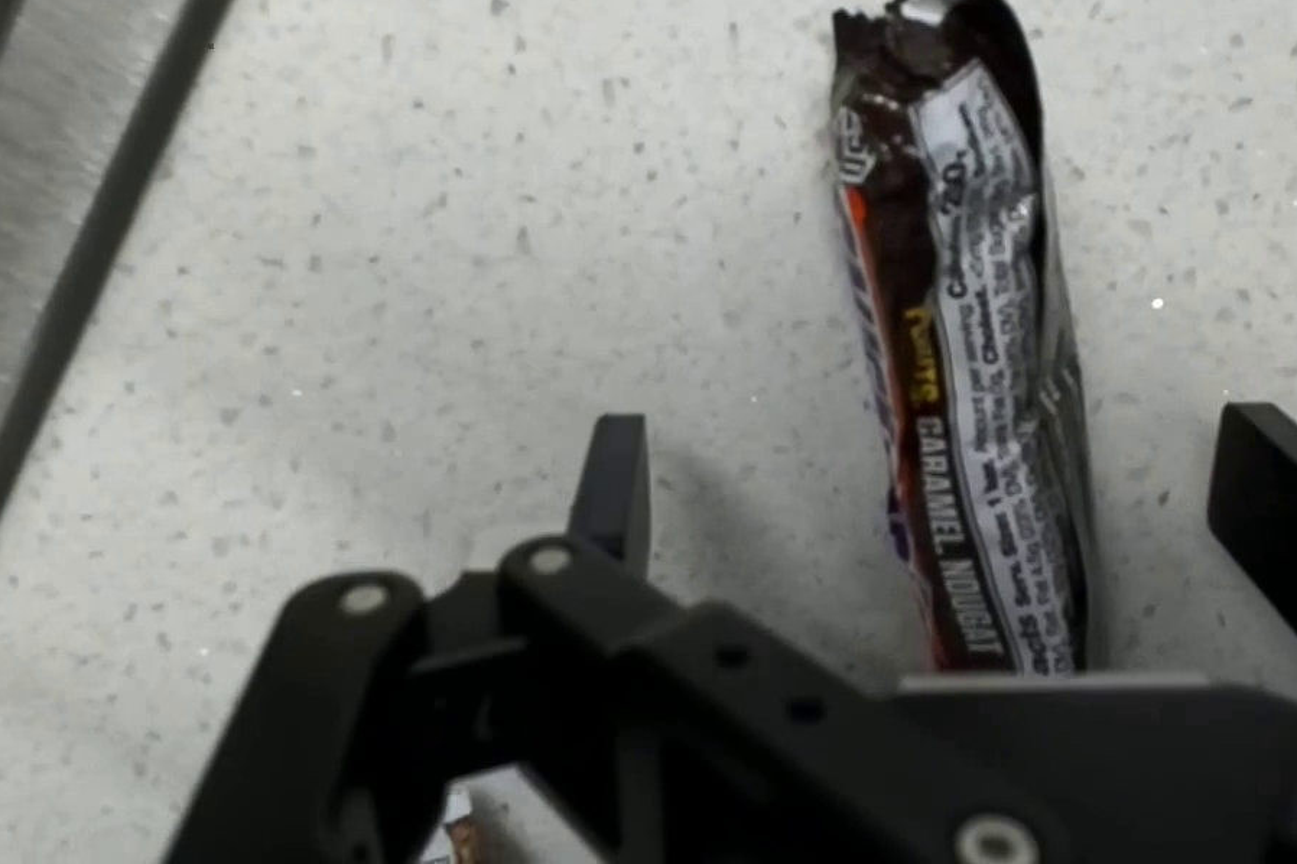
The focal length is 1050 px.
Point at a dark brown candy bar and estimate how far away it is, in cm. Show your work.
Location: (938, 117)
Edge pixels: (863, 335), (1068, 305)
Span in the image = sqrt((1068 - 863)^2 + (335 - 305)^2) = 207 px
True span ≈ 2.9 cm
Distance from the camera = focal length * true span / span in the image = 1050 * 2.9 / 207 = 14.7 cm
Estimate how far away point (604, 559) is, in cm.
11.2
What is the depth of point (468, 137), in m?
0.172
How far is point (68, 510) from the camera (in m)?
0.193
